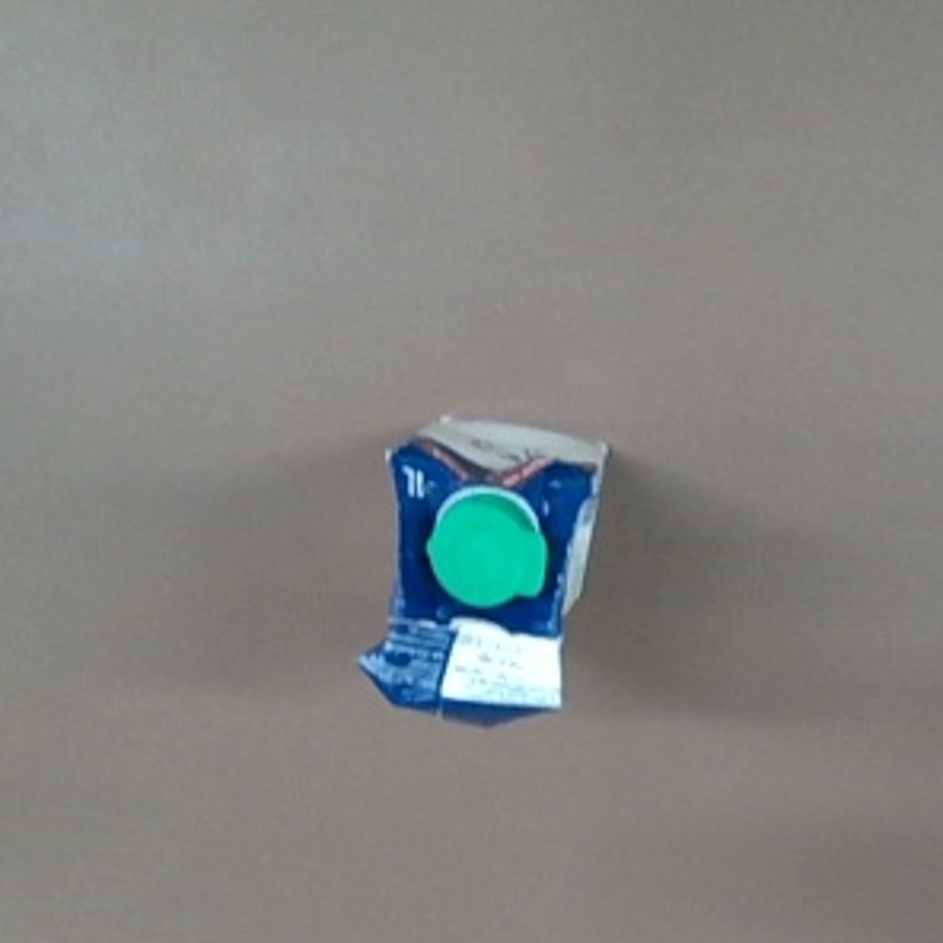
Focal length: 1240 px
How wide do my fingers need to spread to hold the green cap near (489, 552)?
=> ~33 mm
